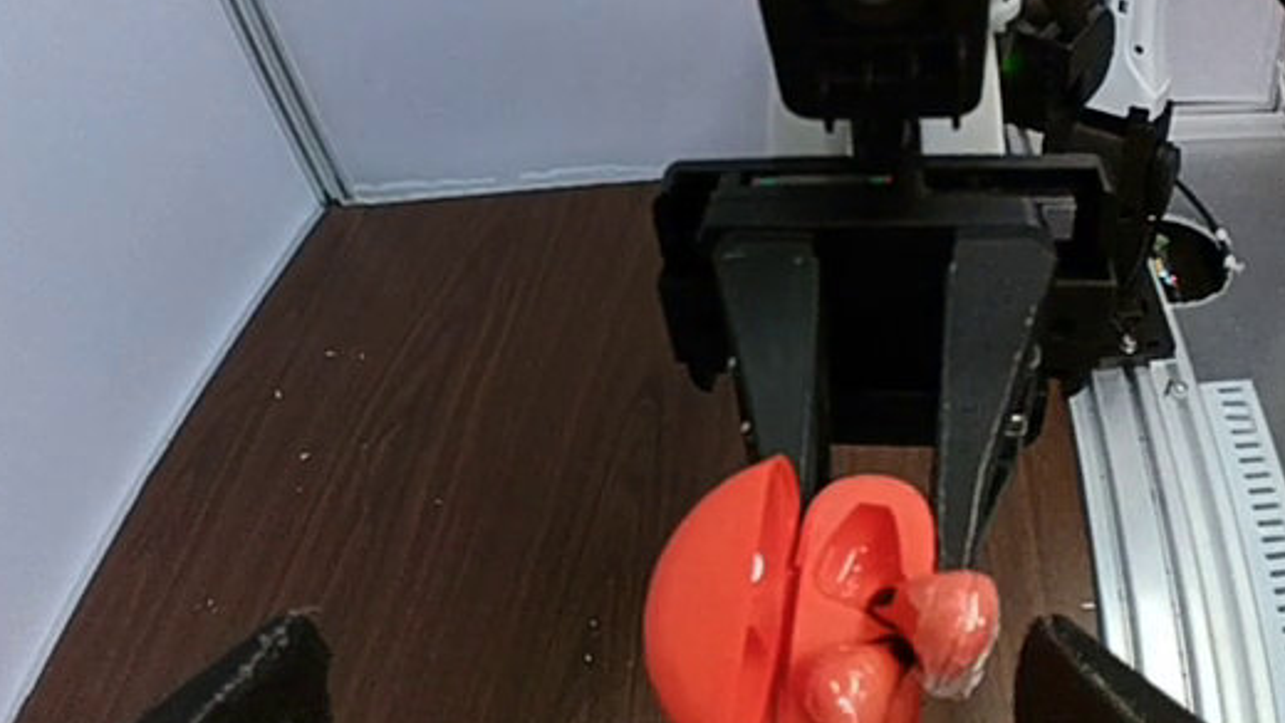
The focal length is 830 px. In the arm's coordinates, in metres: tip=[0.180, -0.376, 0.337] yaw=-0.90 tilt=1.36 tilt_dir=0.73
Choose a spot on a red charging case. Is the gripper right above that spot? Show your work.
Red charging case: pixel (753, 600)
Where the gripper would land: (684, 696)
Offset right in the picture ≈ 0.011 m
Offset up in the picture ≈ 0.012 m
Picture right, in the arm's axes = (cos(yaw), sin(yaw)) = (cos(-0.90), sin(-0.90)) = (0.622, -0.783)
Picture up, in the arm's axes = (-sin(yaw), cos(yaw)) = (0.783, 0.622)
Move = offset right * picture right + offset up * picture up = 0.011 * (0.622, -0.783) + 0.012 * (0.783, 0.622) = (0.016, -0.001) m
New position = tip + move = (0.180, -0.376) + (0.016, -0.001) = (0.196, -0.377) m
Distance to move = sqrt(0.016^2 + (-0.001)^2) = 0.016 m
Lined up (within 0.02 m)? 0.016 < 0.02, so yes
